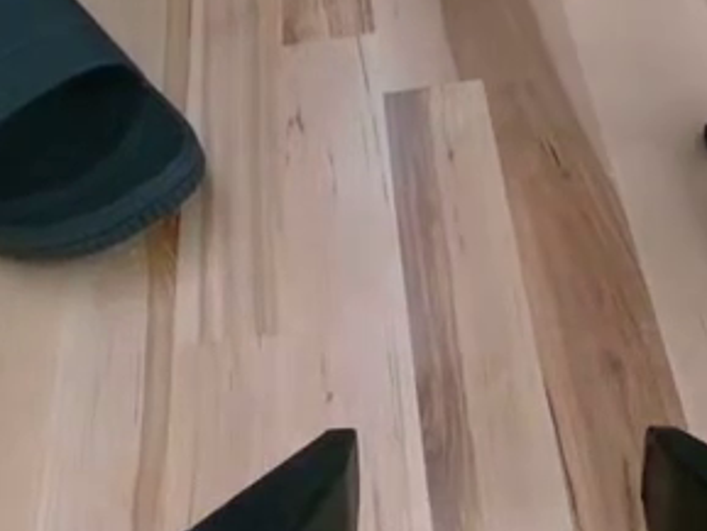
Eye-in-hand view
**Question:** For this image, determine the depth of point 568,30. Answer in a sentence.
**Answer:** The depth is 14.2 inches.

**Question:** Nearer to camera: point 683,297, or point 329,103? Answer in a sentence.
**Answer:** The closer one is point 683,297.

**Question:** What is the direct line distance between point 683,297 and point 495,243? Tell me briefly.
**Answer:** Somewhere around 2.9 inches.

**Question:** i need the depth for point 275,228
Tell me briefly.
**Answer:** Close to 12.8 inches.

**Question:** Looking at this photo, what's the depth of point 402,488? Tell me briefly.
**Answer:** 10.1 inches from the camera.

**Question:** distance from camera to point 541,280? Tell me briefly.
**Answer:** Roughly 11.4 inches from the viewpoint.

